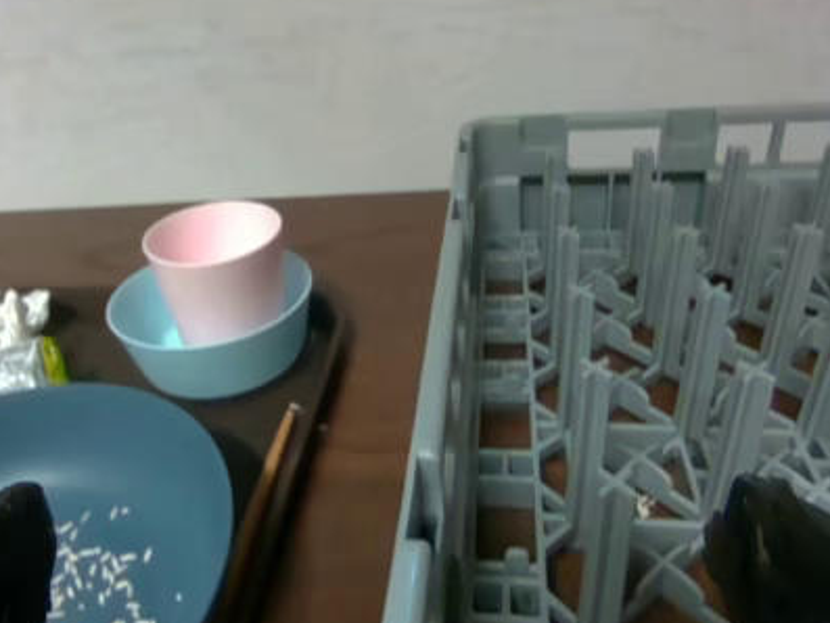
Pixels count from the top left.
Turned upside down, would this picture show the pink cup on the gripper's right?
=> Yes
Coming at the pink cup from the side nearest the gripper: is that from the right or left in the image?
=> Right
